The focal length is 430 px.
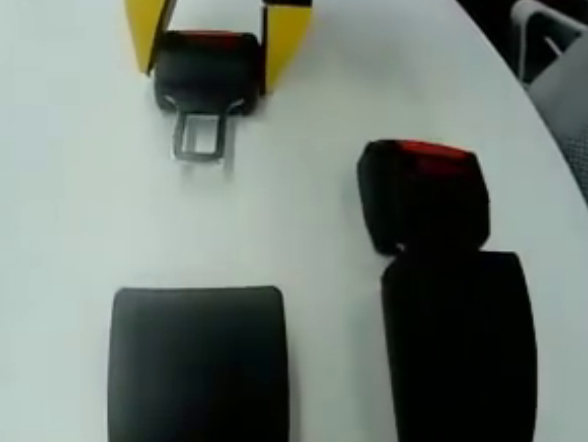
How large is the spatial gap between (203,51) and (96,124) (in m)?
0.065

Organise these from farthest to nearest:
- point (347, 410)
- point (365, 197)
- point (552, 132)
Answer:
point (552, 132) → point (365, 197) → point (347, 410)

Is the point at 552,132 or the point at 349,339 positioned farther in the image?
the point at 552,132

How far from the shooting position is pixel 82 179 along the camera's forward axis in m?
0.176

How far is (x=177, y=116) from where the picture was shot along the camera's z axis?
20.1 cm

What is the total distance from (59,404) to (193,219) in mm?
90

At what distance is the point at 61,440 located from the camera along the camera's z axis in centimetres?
11.6

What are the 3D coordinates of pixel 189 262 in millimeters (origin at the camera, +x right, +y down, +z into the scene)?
(-40, 16, 163)

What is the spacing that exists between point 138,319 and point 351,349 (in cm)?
8.2

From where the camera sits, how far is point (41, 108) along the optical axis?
198mm

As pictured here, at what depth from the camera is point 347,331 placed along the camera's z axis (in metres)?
0.159

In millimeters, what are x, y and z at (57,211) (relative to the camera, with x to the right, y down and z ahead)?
(-100, -6, 165)

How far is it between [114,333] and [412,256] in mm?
103

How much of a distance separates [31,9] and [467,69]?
12.93 inches

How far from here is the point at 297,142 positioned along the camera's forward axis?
20.8 centimetres

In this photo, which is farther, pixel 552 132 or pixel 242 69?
pixel 552 132

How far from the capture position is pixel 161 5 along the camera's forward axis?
0.602ft

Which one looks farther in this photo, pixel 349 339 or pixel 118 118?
pixel 118 118

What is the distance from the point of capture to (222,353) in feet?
0.345

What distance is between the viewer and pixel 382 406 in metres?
0.145

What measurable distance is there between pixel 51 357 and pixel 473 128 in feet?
0.824

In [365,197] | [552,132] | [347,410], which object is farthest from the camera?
[552,132]

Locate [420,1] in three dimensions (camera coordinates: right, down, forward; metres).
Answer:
(0.123, -0.196, 0.342)
